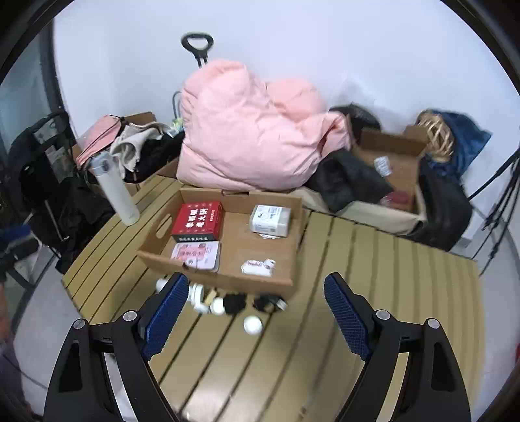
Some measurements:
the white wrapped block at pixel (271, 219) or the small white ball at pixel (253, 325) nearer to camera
the small white ball
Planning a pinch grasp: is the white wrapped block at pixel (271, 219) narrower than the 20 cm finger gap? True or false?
true
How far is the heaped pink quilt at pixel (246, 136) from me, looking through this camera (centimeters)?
about 45 cm
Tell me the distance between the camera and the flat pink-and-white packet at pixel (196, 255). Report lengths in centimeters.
about 40 cm
